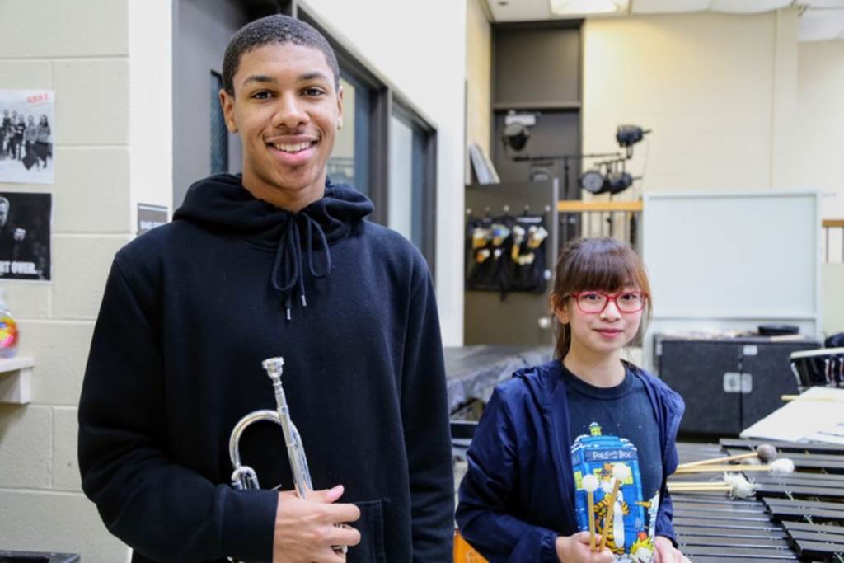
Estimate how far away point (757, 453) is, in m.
2.025
